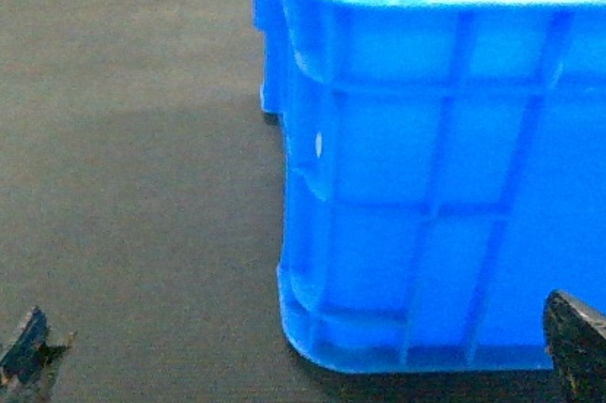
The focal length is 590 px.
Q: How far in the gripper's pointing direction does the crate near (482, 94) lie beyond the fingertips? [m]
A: 0.103 m
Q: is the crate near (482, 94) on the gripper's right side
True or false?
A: True
